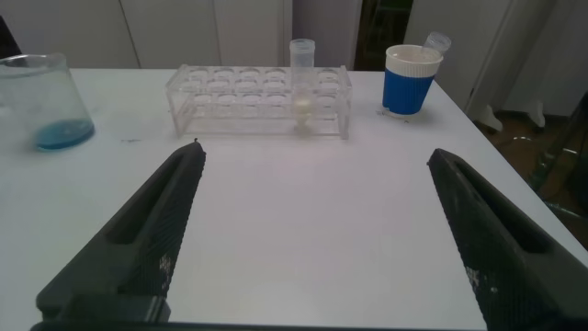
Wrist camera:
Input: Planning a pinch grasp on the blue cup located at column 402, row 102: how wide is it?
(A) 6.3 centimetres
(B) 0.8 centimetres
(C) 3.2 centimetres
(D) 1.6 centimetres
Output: A
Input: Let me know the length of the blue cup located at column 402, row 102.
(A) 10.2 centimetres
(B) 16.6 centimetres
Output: A
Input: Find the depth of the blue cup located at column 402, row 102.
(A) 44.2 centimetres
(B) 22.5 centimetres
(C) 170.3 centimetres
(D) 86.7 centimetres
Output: A
